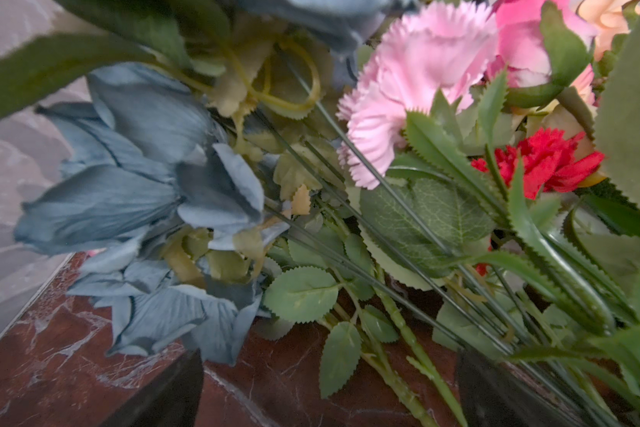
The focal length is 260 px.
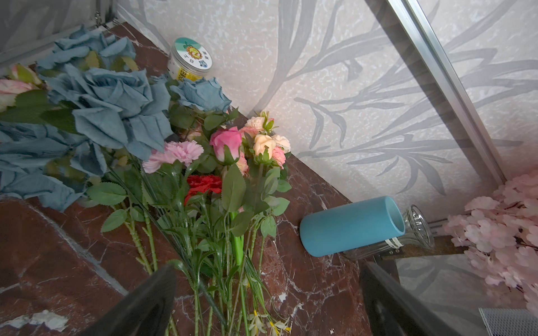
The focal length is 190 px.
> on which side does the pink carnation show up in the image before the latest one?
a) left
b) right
b
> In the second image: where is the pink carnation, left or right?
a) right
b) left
b
